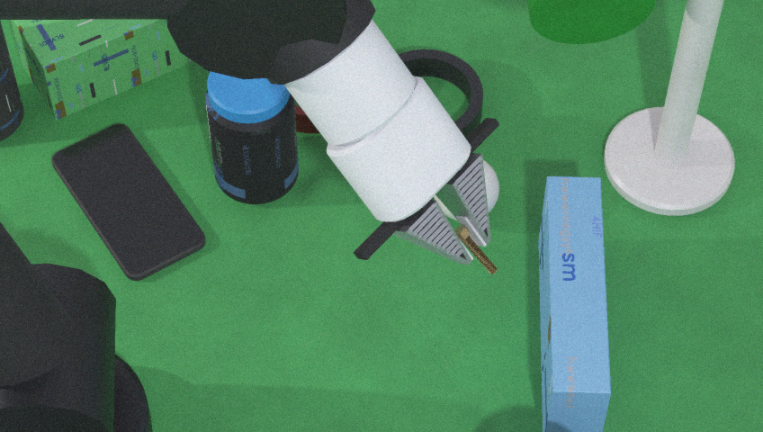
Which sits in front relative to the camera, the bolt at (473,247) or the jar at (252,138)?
The bolt
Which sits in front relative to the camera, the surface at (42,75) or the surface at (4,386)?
The surface at (4,386)
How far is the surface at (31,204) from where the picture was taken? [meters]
Approx. 1.41m
